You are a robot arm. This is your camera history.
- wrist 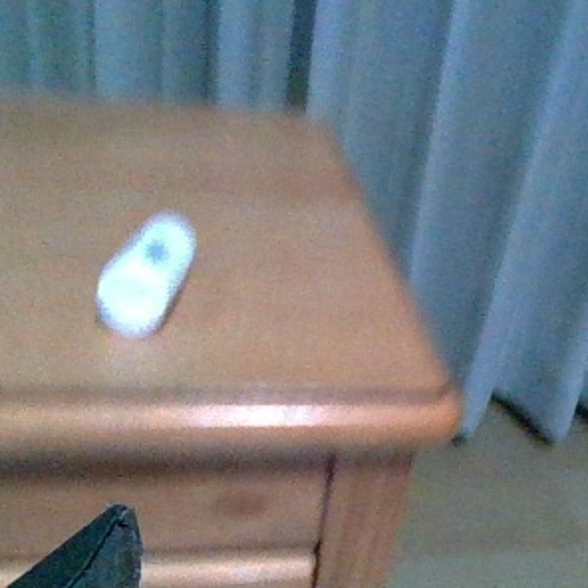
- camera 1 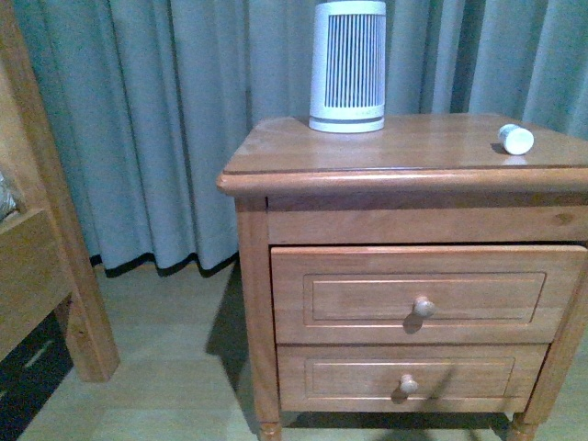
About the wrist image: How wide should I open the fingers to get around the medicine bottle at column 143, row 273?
About 3.0 centimeters.

